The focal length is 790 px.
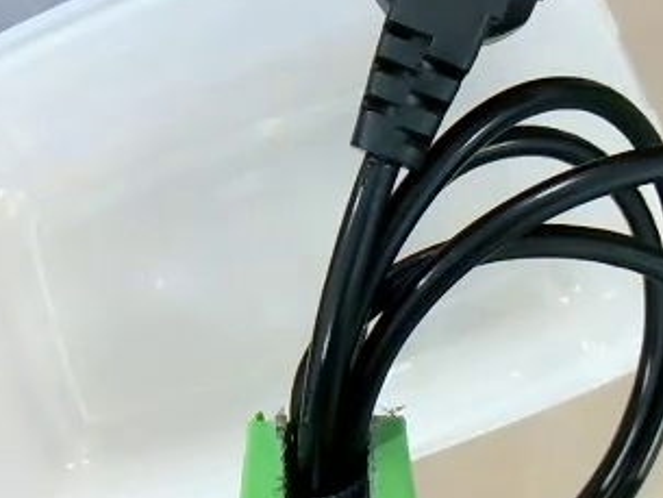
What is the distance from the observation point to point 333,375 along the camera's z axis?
0.13m

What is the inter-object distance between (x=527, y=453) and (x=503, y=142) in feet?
0.95

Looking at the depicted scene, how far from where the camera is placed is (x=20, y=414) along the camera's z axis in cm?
38.0

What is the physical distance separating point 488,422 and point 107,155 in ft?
0.74

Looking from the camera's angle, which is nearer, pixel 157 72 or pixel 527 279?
pixel 157 72

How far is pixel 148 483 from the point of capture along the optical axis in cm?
39.4

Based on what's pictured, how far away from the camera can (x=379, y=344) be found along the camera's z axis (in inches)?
5.01

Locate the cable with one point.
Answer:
[657, 362]

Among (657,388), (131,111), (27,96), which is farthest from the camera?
(131,111)

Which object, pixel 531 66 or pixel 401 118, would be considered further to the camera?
pixel 531 66

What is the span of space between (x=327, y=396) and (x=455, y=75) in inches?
2.19

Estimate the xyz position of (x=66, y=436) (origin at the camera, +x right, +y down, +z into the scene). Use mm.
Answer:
(-140, 98, 392)

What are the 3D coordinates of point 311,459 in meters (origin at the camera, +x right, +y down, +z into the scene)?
(-0.003, 0.037, 0.134)

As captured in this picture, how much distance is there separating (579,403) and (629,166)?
0.29 metres

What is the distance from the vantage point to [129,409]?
1.294 ft

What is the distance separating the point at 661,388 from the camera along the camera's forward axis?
0.16 meters

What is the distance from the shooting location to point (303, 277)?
0.39 metres

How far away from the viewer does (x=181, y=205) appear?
1.307ft

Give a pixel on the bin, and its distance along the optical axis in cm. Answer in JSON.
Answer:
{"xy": [72, 318], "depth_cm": 39.7}
